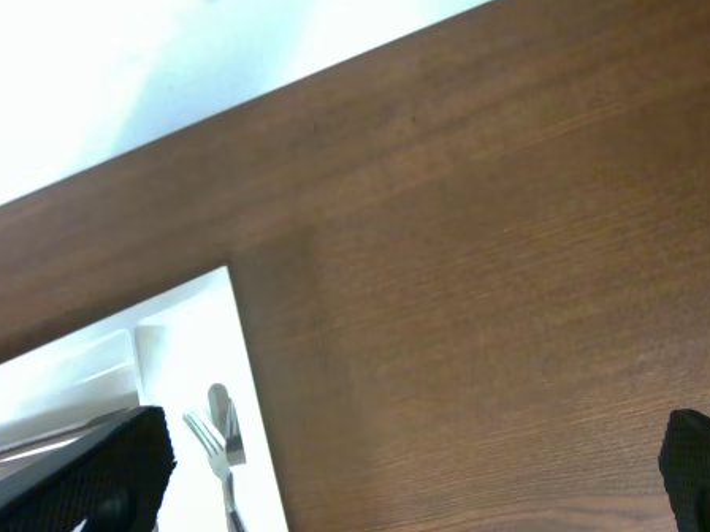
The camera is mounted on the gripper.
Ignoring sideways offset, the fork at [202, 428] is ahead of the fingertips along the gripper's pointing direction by 239 mm.
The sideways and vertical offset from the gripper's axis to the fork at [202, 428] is 169 mm to the left and 233 mm down.
